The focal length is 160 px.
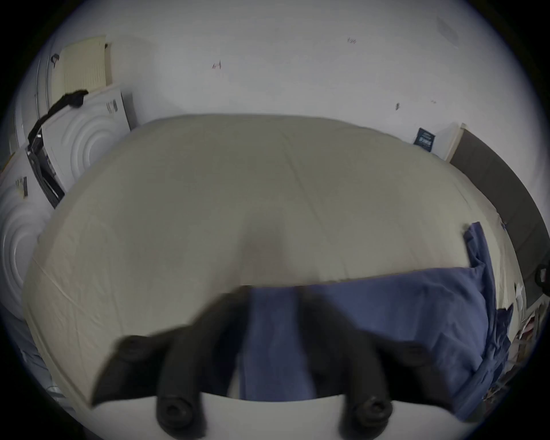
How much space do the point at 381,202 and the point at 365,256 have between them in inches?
5.09

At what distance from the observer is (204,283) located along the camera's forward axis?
14.6 centimetres

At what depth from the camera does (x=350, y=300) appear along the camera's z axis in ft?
0.425

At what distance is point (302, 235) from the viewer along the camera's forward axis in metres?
0.192

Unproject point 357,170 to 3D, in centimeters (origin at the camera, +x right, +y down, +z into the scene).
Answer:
(17.8, -11.0, 31.4)

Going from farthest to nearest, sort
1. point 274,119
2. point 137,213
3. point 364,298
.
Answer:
point 274,119 > point 137,213 > point 364,298

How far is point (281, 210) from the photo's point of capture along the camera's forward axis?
21.8 cm

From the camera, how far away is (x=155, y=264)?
15.1 centimetres

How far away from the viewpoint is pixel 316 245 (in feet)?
0.604

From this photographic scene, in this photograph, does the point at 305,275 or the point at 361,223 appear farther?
the point at 361,223

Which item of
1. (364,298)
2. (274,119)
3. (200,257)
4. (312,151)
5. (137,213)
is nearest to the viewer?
(364,298)

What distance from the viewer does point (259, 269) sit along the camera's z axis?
0.161 metres

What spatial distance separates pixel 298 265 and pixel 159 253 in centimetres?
16.3

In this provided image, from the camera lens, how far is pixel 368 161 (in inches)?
13.95

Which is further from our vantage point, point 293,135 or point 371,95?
point 371,95

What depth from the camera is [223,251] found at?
0.172 metres

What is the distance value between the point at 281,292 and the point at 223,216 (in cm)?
12.1

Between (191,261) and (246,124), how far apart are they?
1.626ft

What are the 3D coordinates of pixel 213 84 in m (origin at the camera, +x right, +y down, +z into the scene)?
(-0.315, -0.696, 0.602)

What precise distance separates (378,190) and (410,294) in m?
0.206

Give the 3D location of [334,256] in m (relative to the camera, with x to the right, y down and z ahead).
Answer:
(0.067, 0.041, 0.175)

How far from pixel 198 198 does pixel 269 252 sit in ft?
0.455

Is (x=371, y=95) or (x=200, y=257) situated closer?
(x=200, y=257)
